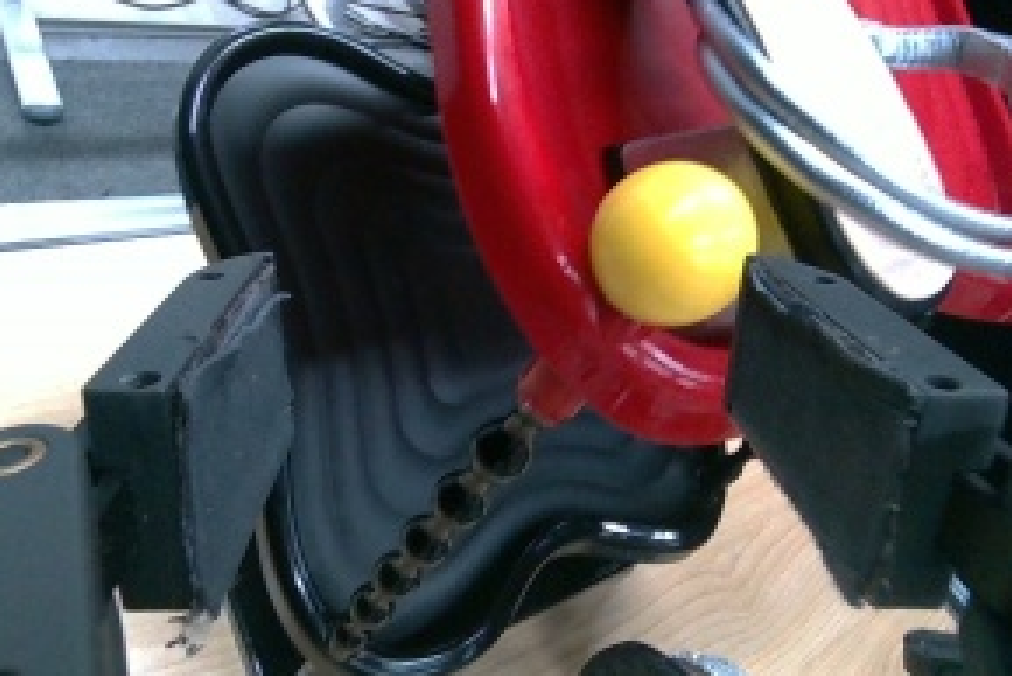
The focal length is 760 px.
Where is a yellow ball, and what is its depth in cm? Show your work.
Position in the image: (677, 218)
Endpoints: (590, 243), (754, 243)
Size in pixels = 754 − 590 = 164 px
True size ≈ 3.0 cm
Distance from the camera = focal length × true size / size in pixels = 760 × 3.0 / 164 = 13.9 cm
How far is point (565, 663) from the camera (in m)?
0.45
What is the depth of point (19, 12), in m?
1.53
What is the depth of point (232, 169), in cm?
33.0
